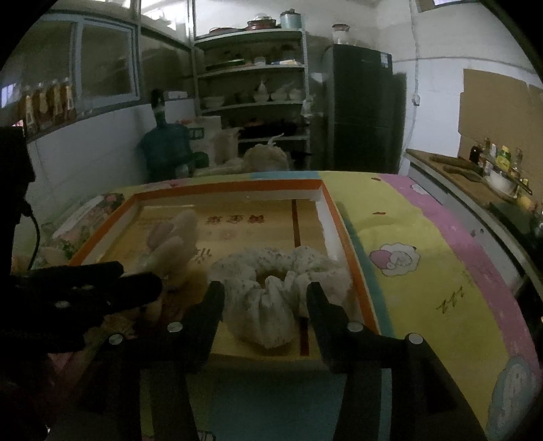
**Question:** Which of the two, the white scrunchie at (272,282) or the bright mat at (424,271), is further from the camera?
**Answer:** the bright mat

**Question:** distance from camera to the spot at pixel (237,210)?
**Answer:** roughly 27 cm

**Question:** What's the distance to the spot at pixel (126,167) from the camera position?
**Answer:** roughly 78 cm

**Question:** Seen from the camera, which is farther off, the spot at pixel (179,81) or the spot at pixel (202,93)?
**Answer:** the spot at pixel (202,93)

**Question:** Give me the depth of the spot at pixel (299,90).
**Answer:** roughly 155 cm

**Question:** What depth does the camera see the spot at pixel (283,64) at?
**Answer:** roughly 138 cm

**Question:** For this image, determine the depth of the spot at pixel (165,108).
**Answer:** roughly 108 cm

